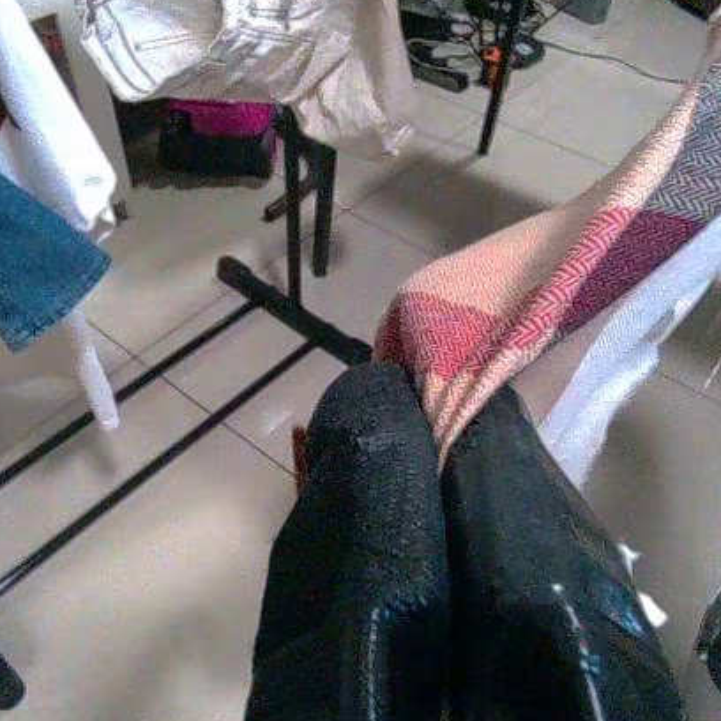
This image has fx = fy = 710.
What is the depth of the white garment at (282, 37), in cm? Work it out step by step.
Physical span ~ 34.9 cm
Opposite edges: (83, 37), (402, 37)
Span in the image = 402 - 83 = 319 px
Distance = focal length * physical span / span in the image = 710 * 34.9 / 319 = 77.7 cm
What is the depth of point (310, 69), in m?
0.835
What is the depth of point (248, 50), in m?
0.723
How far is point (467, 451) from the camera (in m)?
0.072
